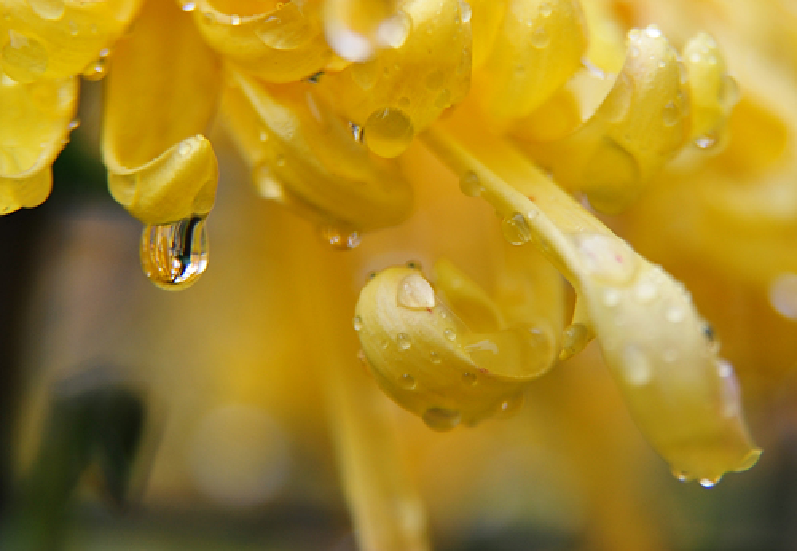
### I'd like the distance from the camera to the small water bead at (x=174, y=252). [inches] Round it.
3

